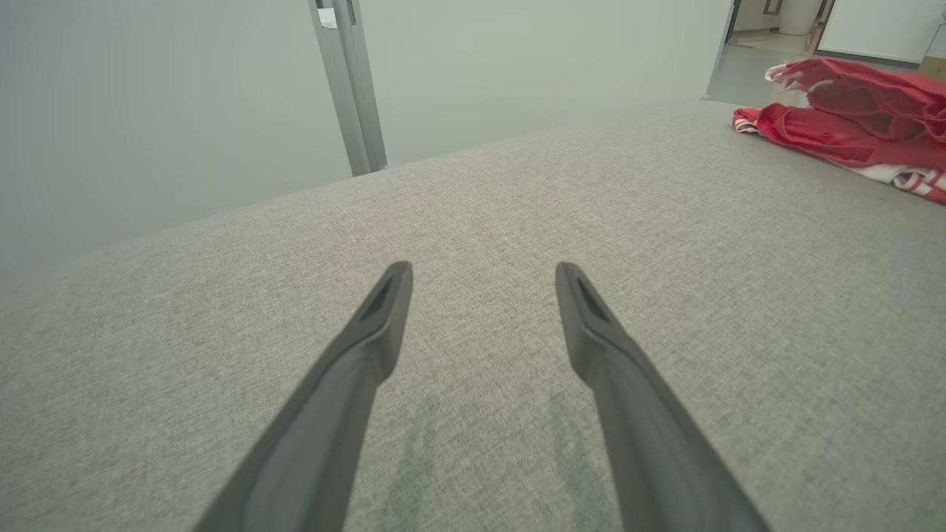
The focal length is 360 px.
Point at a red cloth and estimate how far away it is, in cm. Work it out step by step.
Location: (809, 130)
Edge pixels: (835, 160), (845, 119)
Apparent size = sqrt((845 - 835)^2 + (160 - 119)^2) = 42 px
Real size: about 3.5 cm
Depth = focal length * real size / apparent size = 360 * 3.5 / 42 = 30.0 cm
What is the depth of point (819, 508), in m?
0.104
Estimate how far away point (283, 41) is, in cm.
48.5
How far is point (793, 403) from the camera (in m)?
0.130
